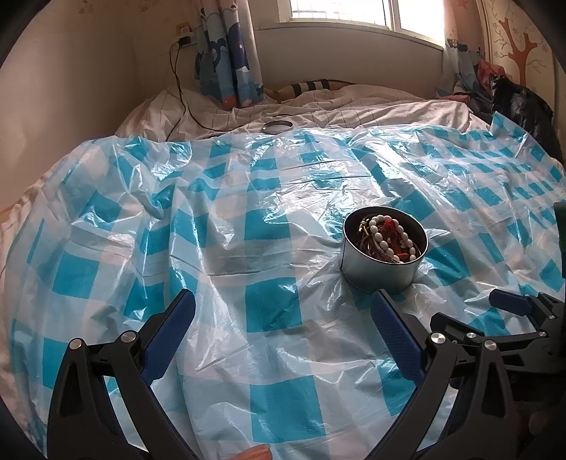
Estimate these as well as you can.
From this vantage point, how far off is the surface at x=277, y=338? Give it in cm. The surface at x=277, y=338 sits about 18.7 centimetres away.
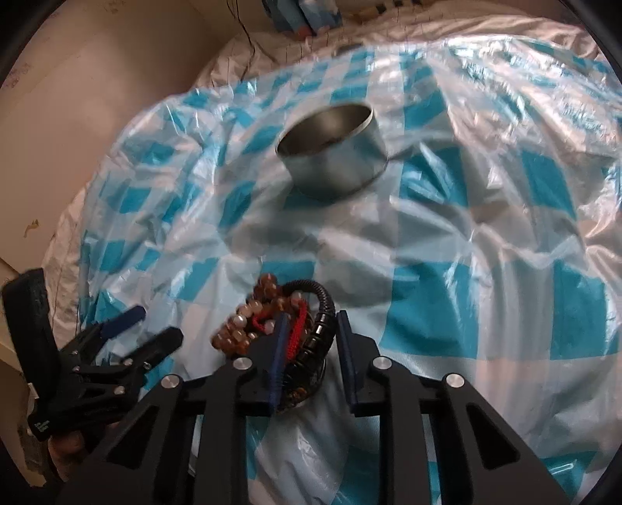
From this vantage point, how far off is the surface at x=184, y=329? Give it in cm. The surface at x=184, y=329 sits about 18.0 centimetres away.
